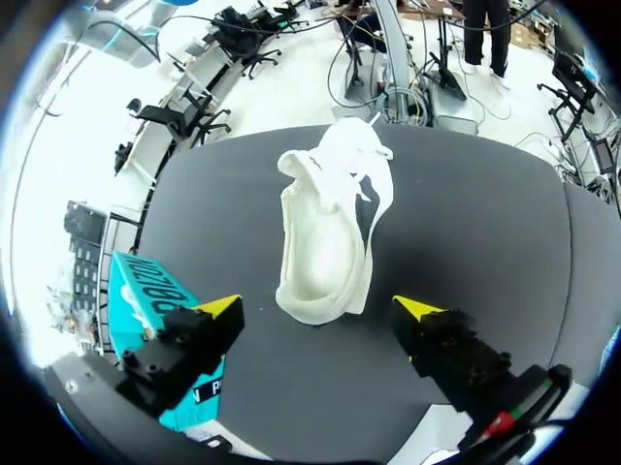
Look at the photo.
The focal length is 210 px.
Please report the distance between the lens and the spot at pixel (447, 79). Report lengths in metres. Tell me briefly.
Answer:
I'd say 0.639 m.
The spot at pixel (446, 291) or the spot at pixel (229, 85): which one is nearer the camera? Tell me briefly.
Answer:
I'd say the spot at pixel (446, 291).
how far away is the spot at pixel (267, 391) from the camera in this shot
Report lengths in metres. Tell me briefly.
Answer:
0.259 m.
